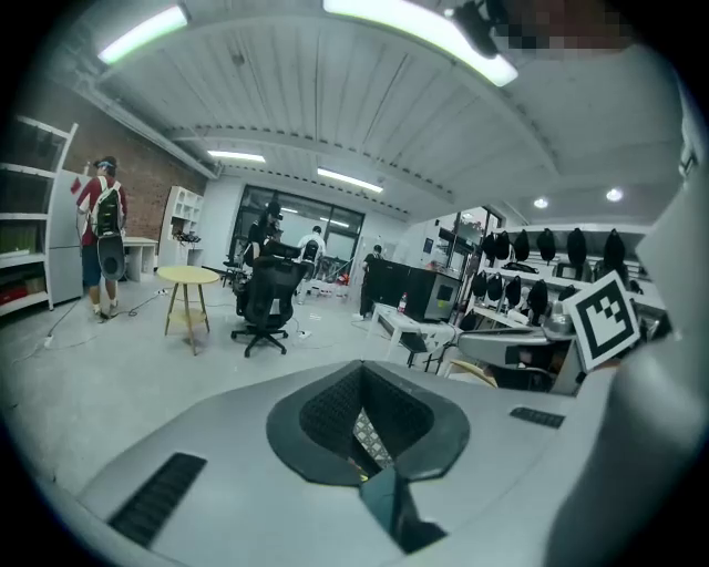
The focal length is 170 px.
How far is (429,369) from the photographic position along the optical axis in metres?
1.93

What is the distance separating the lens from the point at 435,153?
6.064ft

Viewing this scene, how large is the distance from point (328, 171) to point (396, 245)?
101.07 inches

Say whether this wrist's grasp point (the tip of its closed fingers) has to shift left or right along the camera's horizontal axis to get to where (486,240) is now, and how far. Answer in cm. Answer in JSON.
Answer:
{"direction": "right", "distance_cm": 129.3}

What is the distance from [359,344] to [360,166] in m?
2.77

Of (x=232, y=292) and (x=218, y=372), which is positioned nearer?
(x=218, y=372)

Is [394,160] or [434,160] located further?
[394,160]

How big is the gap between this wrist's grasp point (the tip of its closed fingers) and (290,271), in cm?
148.5

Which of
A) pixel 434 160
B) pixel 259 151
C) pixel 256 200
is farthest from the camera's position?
pixel 256 200

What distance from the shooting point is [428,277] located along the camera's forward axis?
1.41 metres

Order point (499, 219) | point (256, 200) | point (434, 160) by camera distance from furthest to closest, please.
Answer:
point (499, 219), point (256, 200), point (434, 160)

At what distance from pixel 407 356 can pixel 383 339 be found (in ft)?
1.70

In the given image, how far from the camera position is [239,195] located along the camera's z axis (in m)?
3.62

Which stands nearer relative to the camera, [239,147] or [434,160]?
[434,160]

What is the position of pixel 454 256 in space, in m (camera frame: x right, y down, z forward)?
(3.439, -0.864, 5.454)

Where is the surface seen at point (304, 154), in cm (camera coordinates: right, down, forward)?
(-100.8, -236.2, 261.6)

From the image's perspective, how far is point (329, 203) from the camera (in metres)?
4.32

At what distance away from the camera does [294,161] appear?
9.587 feet

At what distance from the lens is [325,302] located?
12.595 ft

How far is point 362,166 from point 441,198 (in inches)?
59.88

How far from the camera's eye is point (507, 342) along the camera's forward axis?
0.13 m

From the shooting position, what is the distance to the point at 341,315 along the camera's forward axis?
10.801 ft

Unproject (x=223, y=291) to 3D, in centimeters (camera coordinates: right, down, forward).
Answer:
(-257.5, 21.5, 269.3)

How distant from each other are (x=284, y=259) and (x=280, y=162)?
3096mm

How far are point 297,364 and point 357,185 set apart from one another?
3.74 metres

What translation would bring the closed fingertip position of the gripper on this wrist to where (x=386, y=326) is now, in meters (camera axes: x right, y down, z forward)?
(0.534, 0.831, 3.042)

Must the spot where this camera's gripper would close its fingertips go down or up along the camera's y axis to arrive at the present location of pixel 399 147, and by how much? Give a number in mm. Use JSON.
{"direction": "up", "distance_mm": 1944}
